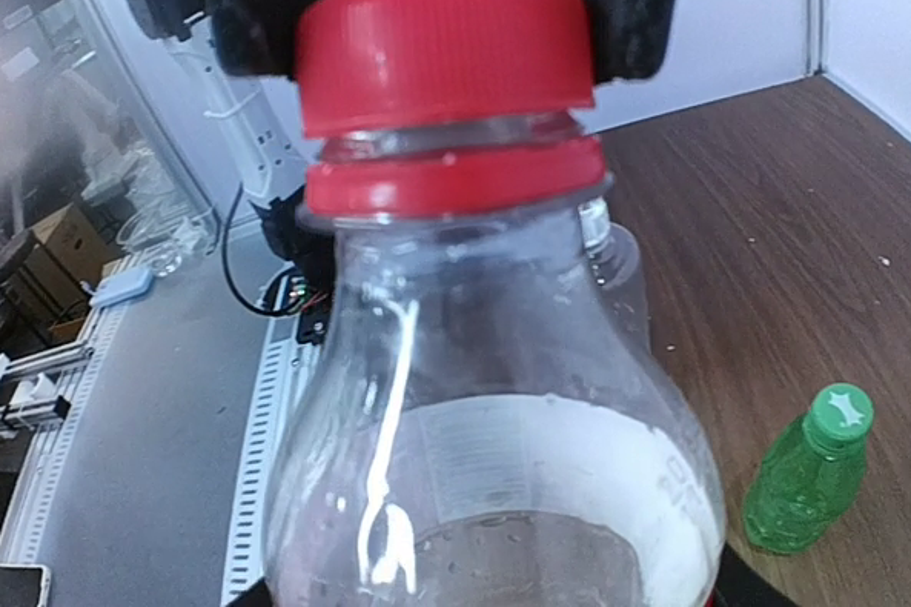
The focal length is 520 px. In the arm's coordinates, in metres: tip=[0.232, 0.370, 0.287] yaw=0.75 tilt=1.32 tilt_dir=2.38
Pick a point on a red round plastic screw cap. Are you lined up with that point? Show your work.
Red round plastic screw cap: at (443, 31)
Where the gripper would land if it went straight down: (507, 514)
Offset right in the image: about 0.015 m, after correcting for the viewing angle (in raw pixels, the point is left of the landing spot)
Offset up in the image: about 0.012 m
Image right, in the arm's axes = (cos(yaw), sin(yaw)) = (cos(0.75), sin(0.75)) = (0.732, 0.682)
Image up, in the arm's axes = (-sin(yaw), cos(yaw)) = (-0.682, 0.732)
Move = offset right * image right + offset up * image up = 0.015 * (0.732, 0.682) + 0.012 * (-0.682, 0.732) = (0.003, 0.019) m
Goal = tip + move = (0.232, 0.370) + (0.003, 0.019) = (0.235, 0.389) m
Length of the move = sqrt(0.003^2 + 0.019^2) = 0.019 m
Lined up (within 0.02 m)? 0.019 < 0.02, so yes
